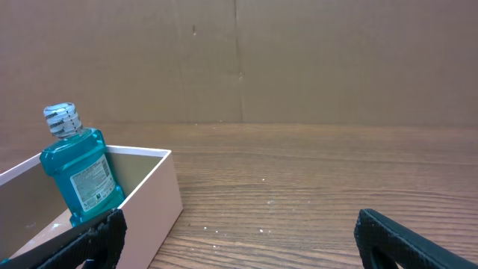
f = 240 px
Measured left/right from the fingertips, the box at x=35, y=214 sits 27.8 centimetres left.
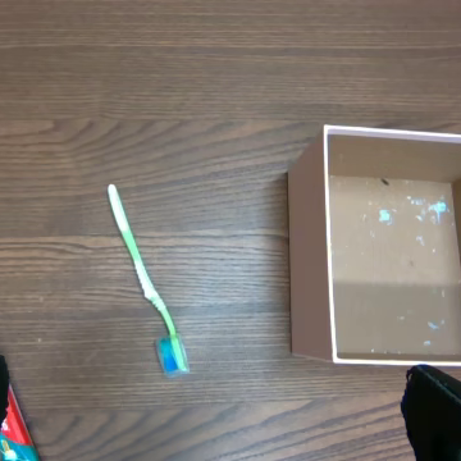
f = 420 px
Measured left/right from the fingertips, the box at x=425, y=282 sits 22.5 centimetres right.
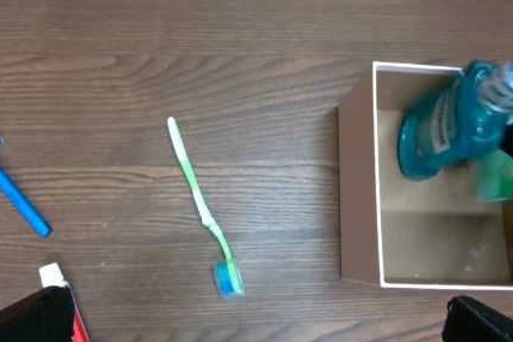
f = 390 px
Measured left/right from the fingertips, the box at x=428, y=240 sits 17.8 centimetres right.
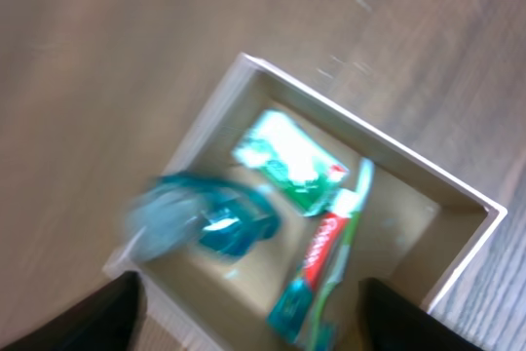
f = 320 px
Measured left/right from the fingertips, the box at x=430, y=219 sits 15.6 centimetres right.
